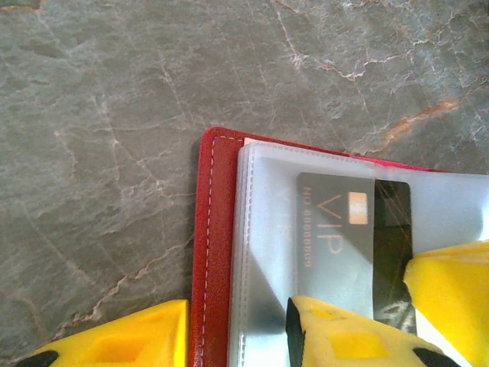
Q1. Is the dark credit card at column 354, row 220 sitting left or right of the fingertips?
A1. right

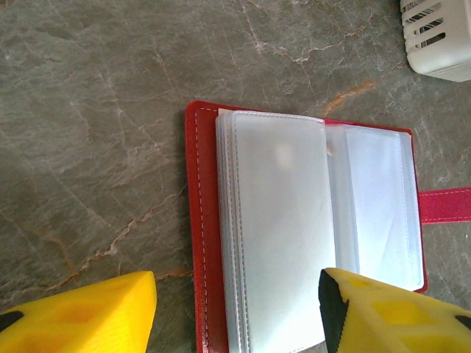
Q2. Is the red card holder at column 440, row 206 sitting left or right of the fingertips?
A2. right

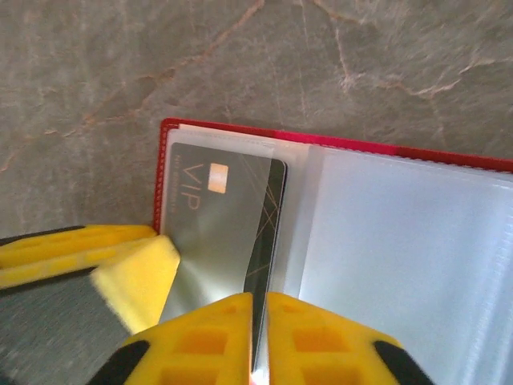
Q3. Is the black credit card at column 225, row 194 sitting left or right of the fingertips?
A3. left

